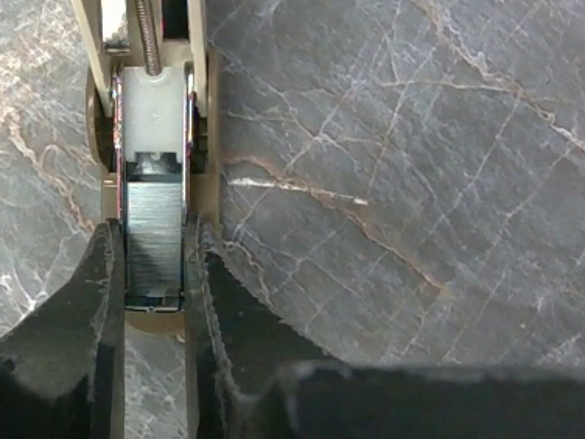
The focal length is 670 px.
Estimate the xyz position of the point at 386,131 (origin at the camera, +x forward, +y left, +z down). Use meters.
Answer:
(0.168, -0.022, -0.021)

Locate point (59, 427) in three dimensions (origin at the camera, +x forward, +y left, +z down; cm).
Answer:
(4.5, 1.6, 1.4)

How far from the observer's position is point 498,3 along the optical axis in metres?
0.17

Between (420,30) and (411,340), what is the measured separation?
0.07 meters

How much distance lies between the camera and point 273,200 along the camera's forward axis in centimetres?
16.5

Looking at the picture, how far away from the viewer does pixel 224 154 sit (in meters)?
0.16

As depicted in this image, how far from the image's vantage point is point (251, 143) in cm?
16.3

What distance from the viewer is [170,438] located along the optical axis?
0.550ft

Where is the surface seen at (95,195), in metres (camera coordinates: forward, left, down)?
(0.158, 0.048, -0.006)

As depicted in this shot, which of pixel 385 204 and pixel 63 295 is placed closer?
pixel 63 295

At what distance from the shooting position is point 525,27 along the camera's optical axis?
17.0 cm

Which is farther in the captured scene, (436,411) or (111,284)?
(111,284)

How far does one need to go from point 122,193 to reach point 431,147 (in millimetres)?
76

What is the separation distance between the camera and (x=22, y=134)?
154mm

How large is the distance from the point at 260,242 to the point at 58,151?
0.177 ft

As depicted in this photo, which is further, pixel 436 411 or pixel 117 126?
pixel 117 126

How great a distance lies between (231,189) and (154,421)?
2.37 inches

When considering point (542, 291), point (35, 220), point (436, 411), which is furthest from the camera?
point (542, 291)

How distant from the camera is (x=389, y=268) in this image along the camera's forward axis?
0.17 m

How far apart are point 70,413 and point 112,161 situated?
0.10m

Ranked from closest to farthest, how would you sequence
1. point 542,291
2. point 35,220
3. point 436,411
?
point 436,411, point 35,220, point 542,291

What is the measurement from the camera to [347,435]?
34 millimetres

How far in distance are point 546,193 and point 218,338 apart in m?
0.12
